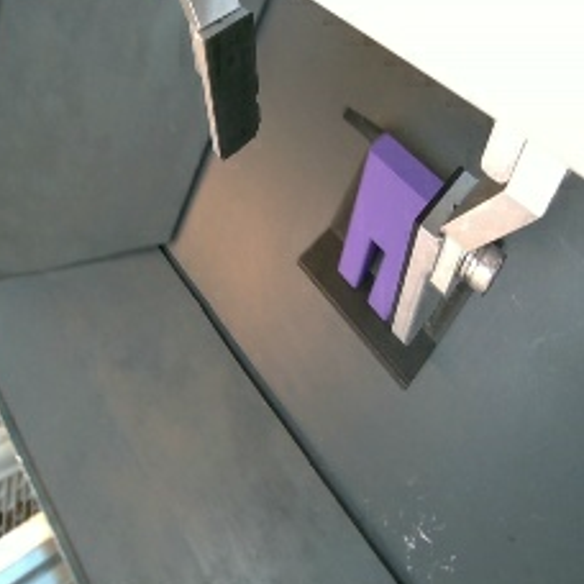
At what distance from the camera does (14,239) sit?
1.474ft

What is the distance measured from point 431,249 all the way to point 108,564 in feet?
1.22

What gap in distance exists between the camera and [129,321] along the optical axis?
44.2 cm

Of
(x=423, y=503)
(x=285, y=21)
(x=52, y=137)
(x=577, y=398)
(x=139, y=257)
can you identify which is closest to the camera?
(x=577, y=398)

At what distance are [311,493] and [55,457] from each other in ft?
0.82

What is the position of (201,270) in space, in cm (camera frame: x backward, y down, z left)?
(-45.2, -1.8, 10.2)

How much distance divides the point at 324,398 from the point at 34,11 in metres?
0.38

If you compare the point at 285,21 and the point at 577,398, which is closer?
the point at 577,398

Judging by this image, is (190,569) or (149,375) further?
(149,375)

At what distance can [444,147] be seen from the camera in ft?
1.02

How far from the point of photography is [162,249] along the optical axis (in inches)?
19.11

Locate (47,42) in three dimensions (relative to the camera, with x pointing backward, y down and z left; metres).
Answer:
(-0.371, -0.175, 0.229)

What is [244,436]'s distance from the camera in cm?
39.7

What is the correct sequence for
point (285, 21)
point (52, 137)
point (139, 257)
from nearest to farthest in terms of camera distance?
1. point (285, 21)
2. point (52, 137)
3. point (139, 257)

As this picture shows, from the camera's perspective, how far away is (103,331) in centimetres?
43.7

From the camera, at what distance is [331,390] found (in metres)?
0.38

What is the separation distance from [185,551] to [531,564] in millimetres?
287

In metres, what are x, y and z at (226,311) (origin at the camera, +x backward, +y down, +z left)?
(-0.438, 0.016, 0.071)

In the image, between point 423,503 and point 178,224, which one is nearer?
point 423,503

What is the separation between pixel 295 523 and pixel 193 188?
28.5 cm

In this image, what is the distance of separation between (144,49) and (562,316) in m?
0.40

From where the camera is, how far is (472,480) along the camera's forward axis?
0.32m

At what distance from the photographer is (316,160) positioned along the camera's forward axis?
0.37m
